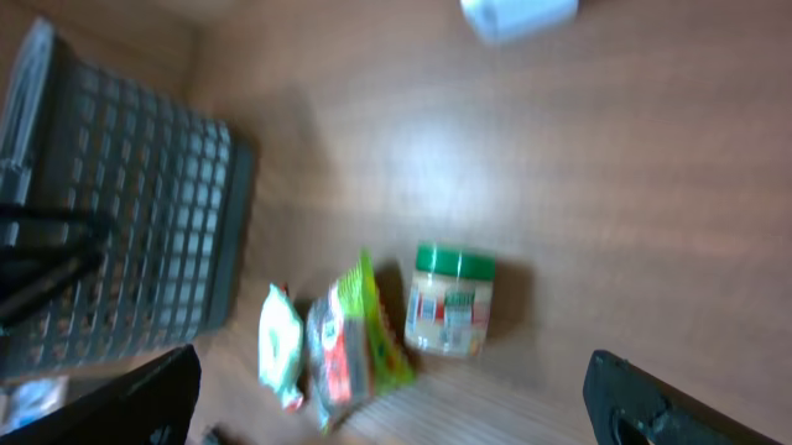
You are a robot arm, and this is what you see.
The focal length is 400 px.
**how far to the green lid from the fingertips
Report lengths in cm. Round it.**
22 cm

